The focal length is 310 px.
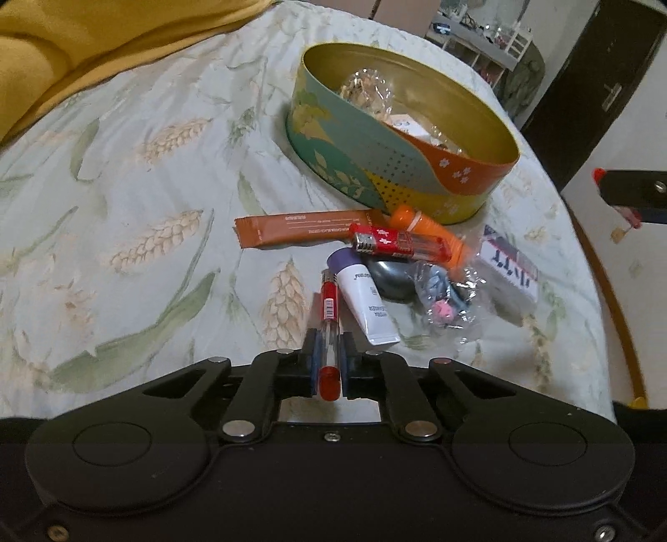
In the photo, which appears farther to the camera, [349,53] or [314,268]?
[349,53]

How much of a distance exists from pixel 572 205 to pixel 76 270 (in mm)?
2489

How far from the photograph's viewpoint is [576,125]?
1611 mm

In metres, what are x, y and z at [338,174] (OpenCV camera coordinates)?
(0.008, -0.084, 0.278)

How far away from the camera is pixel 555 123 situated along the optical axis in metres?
1.83

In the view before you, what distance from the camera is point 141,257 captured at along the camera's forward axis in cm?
17.8

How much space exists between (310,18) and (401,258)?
75.7 centimetres

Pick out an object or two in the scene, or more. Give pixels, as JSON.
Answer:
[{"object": "slim lighter", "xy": [328, 329]}]

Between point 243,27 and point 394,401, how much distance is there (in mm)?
655

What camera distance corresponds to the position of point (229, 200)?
230 mm

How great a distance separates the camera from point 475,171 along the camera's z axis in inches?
9.59

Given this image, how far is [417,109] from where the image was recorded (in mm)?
420

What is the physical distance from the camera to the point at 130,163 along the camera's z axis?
0.22m

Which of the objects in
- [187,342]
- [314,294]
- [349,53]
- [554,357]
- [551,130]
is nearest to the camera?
[187,342]

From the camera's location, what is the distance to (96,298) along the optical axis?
0.496ft

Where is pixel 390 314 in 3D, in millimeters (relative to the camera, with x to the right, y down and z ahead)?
(42, 33, 215)

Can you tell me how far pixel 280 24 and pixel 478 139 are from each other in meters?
0.49

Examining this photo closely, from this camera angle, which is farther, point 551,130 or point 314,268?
point 551,130
